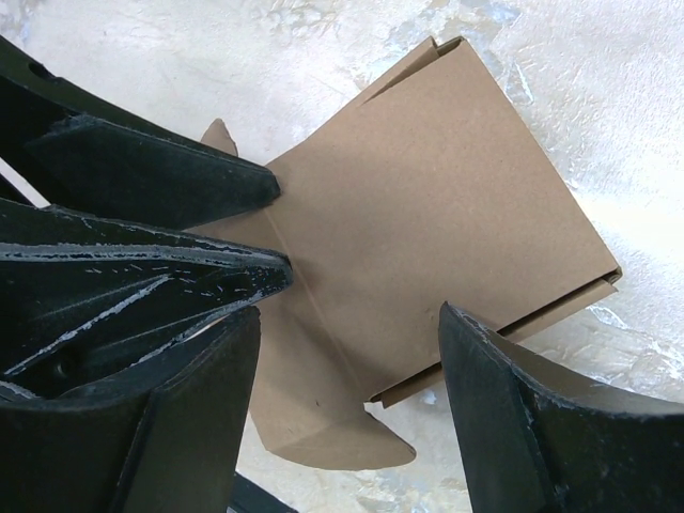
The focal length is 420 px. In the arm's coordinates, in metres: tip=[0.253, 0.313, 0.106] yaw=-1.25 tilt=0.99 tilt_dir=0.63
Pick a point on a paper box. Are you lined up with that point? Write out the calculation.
Paper box: pixel (423, 200)
Going straight down, the gripper lands at: (361, 311)
Gap right in the picture ~ 0.023 m
Gap up in the picture ~ 0.042 m
Picture right, in the arm's axes = (cos(yaw), sin(yaw)) = (cos(-1.25), sin(-1.25)) = (0.315, -0.949)
Picture up, in the arm's axes = (-sin(yaw), cos(yaw)) = (0.949, 0.315)
Move = gap right * picture right + gap up * picture up = 0.023 * (0.315, -0.949) + 0.042 * (0.949, 0.315) = (0.047, -0.009) m
New position = tip + move = (0.253, 0.313) + (0.047, -0.009) = (0.300, 0.304) m
Length of the move = sqrt(0.047**2 + (-0.009)**2) = 0.048 m
Lined up (within 0.02 m)? 0.048 >= 0.02, so no
